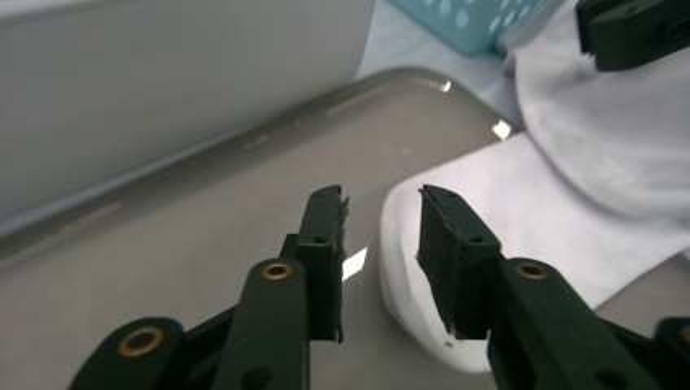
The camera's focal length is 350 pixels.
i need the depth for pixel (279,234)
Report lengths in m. around 0.145 m
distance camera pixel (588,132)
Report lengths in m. around 0.182 m
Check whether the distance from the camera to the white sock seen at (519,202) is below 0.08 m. no
